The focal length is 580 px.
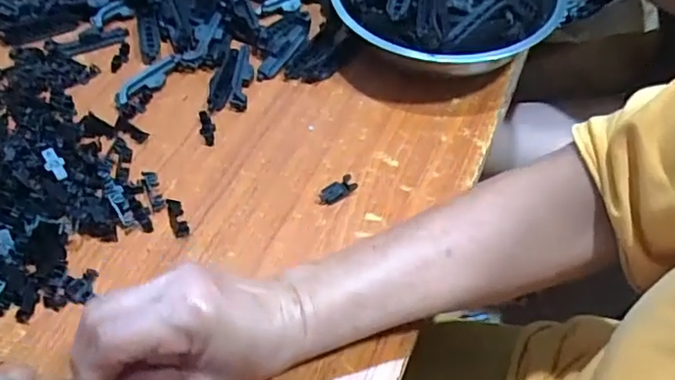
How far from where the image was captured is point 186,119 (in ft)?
1.662

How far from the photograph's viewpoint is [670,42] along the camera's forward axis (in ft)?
2.137

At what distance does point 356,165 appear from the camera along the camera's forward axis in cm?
47.0

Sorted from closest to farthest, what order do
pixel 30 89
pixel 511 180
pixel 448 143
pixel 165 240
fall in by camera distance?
pixel 511 180 < pixel 165 240 < pixel 448 143 < pixel 30 89

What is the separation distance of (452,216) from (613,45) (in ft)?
1.400

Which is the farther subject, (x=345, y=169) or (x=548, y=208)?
(x=345, y=169)

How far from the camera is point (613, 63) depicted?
67.2 centimetres

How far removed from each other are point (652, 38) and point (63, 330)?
2.128 feet

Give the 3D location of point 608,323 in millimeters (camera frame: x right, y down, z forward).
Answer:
(216, 107, 463)

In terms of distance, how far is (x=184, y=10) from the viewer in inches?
22.61

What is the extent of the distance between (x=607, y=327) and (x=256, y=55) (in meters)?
0.387

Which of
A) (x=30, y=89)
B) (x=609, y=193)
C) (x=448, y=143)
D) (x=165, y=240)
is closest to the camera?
(x=609, y=193)

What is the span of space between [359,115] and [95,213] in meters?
0.227

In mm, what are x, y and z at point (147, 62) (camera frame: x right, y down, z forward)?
(-180, -121, 551)

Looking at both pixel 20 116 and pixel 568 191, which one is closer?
pixel 568 191

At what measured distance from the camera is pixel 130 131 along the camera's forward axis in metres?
0.497

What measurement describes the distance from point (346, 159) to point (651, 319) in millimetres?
265

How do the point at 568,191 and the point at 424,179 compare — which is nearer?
the point at 568,191

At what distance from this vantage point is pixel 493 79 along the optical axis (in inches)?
20.61

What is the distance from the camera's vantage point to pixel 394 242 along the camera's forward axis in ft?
1.148

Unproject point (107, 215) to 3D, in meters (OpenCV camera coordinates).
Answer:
(-0.171, 0.019, 0.432)

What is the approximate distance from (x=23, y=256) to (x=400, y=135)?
303 mm

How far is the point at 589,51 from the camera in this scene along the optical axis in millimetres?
661
